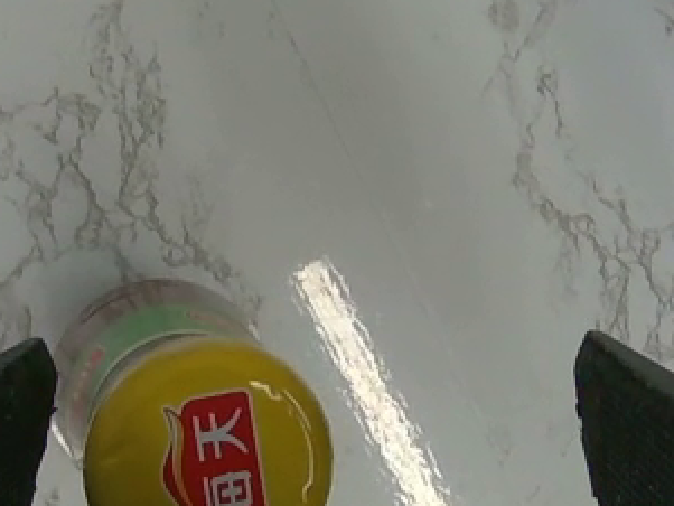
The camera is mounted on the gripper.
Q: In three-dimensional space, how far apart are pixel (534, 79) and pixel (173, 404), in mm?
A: 260 mm
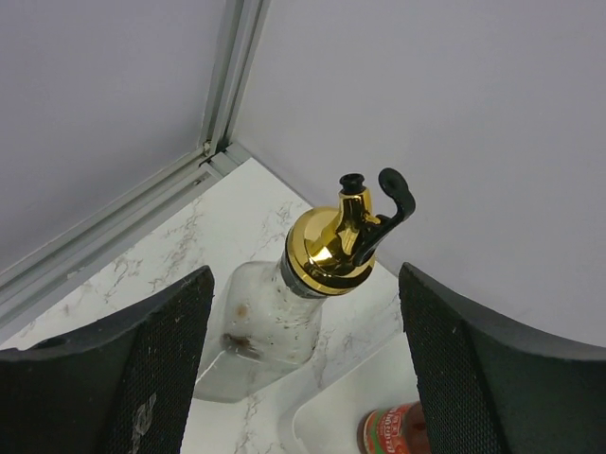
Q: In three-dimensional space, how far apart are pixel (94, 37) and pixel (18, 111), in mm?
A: 75 mm
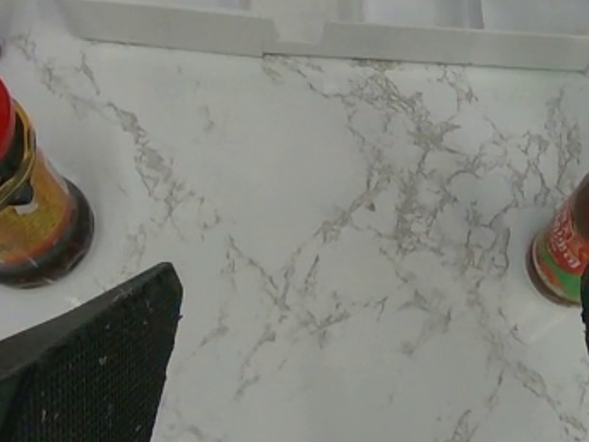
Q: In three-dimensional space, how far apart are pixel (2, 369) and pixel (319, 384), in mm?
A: 291 mm
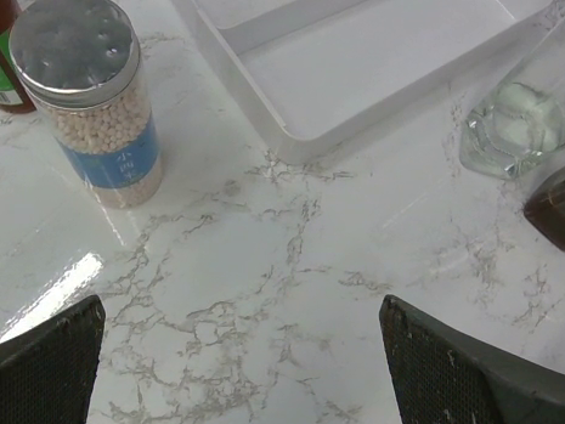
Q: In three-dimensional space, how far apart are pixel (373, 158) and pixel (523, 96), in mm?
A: 114 mm
